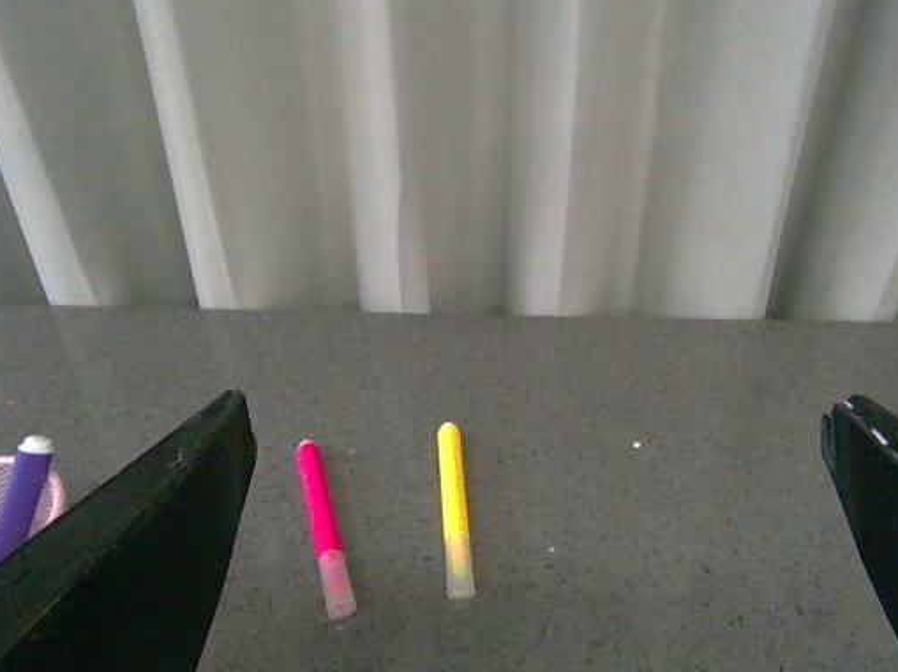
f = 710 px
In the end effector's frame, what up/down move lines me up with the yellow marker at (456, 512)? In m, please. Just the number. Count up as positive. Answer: -0.283
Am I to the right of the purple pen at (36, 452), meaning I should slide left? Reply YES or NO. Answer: YES.
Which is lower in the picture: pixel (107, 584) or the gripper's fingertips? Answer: Pixel (107, 584).
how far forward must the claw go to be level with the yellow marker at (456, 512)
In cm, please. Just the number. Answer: 22.0
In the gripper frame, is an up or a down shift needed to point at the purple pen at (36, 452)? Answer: down
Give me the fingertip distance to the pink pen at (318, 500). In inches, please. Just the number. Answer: 14.9
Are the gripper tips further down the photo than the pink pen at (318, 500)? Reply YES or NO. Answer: NO.
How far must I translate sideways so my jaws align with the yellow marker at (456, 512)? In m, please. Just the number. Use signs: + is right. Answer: -0.017
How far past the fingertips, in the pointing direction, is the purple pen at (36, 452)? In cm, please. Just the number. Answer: 15.9
